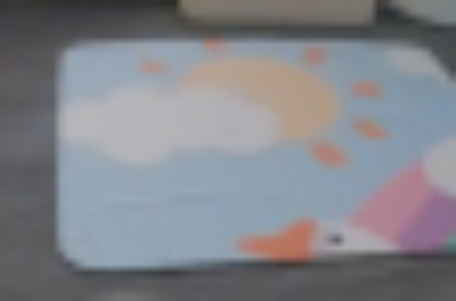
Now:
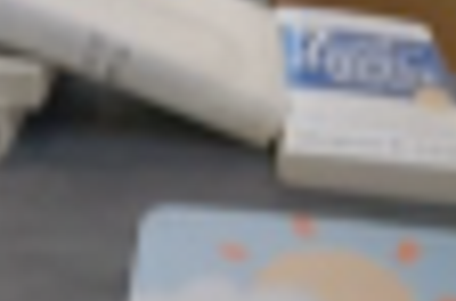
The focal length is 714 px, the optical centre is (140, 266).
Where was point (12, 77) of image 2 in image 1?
out of view
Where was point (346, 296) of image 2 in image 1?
[265, 88]
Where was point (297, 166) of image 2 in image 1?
[199, 1]
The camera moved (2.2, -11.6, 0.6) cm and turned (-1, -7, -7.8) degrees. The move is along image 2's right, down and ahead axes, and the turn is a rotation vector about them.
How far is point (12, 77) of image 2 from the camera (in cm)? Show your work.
Same point in image 1: out of view, so can't triangulate
Depth by eye ≈ 45.4 cm
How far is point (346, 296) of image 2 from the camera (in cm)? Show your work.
Same point in image 1: (265, 88)
Lens distortion: too large to triangulate
Depth by eye ≈ 39.0 cm
